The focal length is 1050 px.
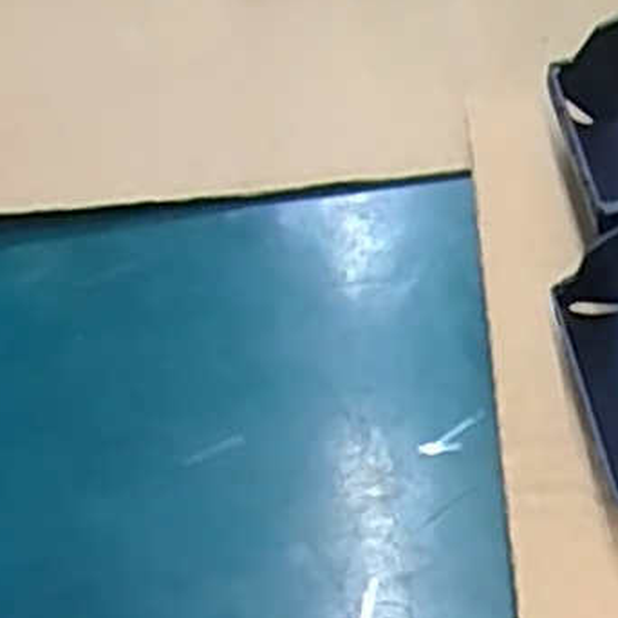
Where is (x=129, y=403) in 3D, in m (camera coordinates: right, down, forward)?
(-0.058, 0.031, 0.353)

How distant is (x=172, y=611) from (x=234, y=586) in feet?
0.06

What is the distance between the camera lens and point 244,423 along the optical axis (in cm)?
34.3

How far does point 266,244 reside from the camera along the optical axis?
376 mm

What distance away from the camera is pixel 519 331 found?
28.5cm

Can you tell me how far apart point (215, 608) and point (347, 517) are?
46mm

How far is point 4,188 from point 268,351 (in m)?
0.18

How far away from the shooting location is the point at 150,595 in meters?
0.31

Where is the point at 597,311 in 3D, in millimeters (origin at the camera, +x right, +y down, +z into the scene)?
(80, 1, 283)

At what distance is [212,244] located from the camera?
37.8 centimetres

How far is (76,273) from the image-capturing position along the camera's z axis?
1.237 feet

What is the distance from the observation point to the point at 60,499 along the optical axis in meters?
0.34

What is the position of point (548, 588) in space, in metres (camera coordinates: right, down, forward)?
(0.058, 0.067, 0.247)

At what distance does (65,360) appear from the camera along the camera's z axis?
1.203ft

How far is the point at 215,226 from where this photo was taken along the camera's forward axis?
382 millimetres
